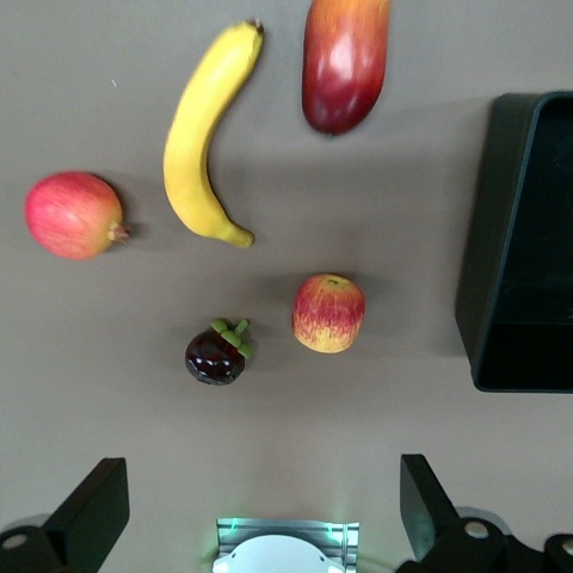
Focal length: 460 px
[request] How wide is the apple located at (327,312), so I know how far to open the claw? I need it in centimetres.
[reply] 6.6
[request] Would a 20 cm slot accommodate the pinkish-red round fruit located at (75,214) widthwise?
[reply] yes
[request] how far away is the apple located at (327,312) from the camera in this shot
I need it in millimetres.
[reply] 419
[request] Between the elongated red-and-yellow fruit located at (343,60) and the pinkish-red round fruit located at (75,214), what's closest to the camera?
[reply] elongated red-and-yellow fruit
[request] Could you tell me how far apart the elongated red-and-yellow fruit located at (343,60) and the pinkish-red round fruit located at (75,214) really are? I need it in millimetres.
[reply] 246
